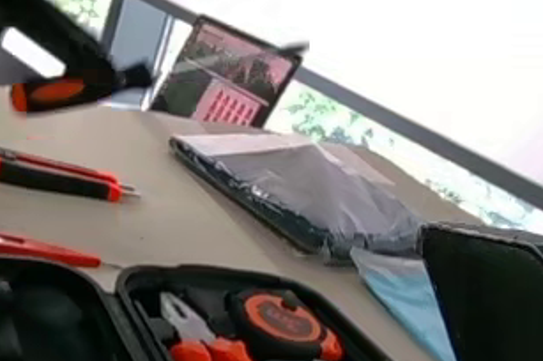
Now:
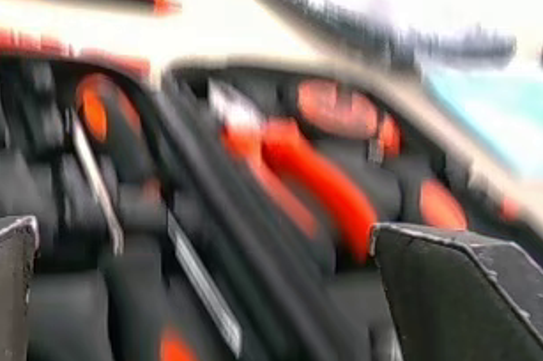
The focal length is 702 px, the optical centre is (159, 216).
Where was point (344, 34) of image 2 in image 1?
[285, 225]
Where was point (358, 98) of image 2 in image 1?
[301, 310]
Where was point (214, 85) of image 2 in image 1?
[166, 300]
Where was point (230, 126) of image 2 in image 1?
[180, 345]
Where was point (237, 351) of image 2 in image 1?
out of view
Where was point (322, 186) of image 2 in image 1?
out of view
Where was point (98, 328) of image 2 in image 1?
out of view
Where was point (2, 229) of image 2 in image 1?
on the gripper
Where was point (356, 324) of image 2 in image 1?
out of view
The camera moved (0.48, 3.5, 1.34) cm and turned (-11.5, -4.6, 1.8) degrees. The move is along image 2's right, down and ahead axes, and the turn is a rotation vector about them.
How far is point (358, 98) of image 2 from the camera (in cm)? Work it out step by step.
In image 1: (301, 310)
Lens distortion: small
Without the rotation = (301, 310) rotated by (11.5, 4.6, -1.8) degrees = (361, 163)
Disparity in y = 163 − 98 = 65 px
Pixels from centre = 163 − 216 = -53 px
Depth = (focal length × move down − pixels from centre × move ahead) / disparity = (702 × 3.5 − (-53) × 1.34) / 65 = (2457 − (-71.02)) / 65 = 2528.02 / 65 = 38.9 cm
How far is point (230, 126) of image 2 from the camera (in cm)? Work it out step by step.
In image 1: (180, 345)
Lens distortion: small
Without the rotation = (180, 345) rotated by (11.5, 4.6, -1.8) degrees = (238, 201)
Disparity in y = 201 − 126 = 75 px
Pixels from centre = 201 − 216 = -15 px
Depth = (focal length × move down − pixels from centre × move ahead) / disparity = (702 × 3.5 − (-15) × 1.34) / 75 = (2457 − (-20.1)) / 75 = 2477.1 / 75 = 33.0 cm
